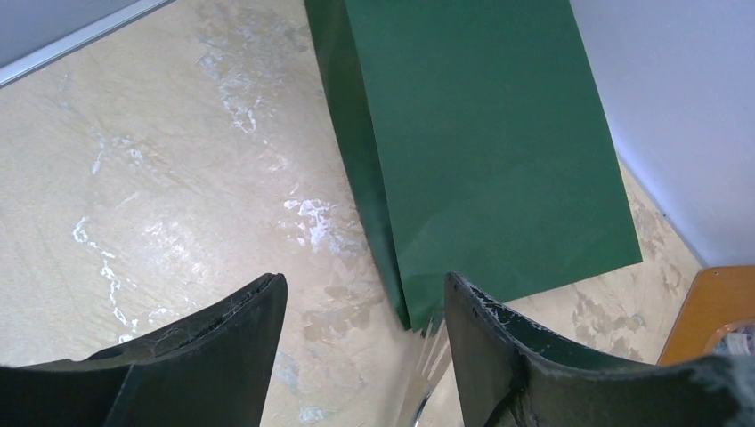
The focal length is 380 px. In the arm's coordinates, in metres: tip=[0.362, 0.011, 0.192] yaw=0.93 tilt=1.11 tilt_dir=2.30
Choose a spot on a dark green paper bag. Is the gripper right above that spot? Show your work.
Dark green paper bag: at (478, 155)
Spot straight below the gripper: (289, 293)
Error right in the image ≈ 0.125 m
Error up in the image ≈ 0.105 m
Image right, in the arm's axes = (cos(yaw), sin(yaw)) = (cos(0.93), sin(0.93)) = (0.598, 0.802)
Image up, in the arm's axes = (-sin(yaw), cos(yaw)) = (-0.802, 0.598)
Move = error right × image right + error up × image up = 0.125 × (0.598, 0.802) + 0.105 × (-0.802, 0.598) = (-0.009, 0.163) m
New position = tip + move = (0.362, 0.011) + (-0.009, 0.163) = (0.353, 0.174) m
Length of the move = √((-0.009)² + 0.163²) = 0.163 m
Lined up (within 0.02 m)? 0.163 ≥ 0.02, so no
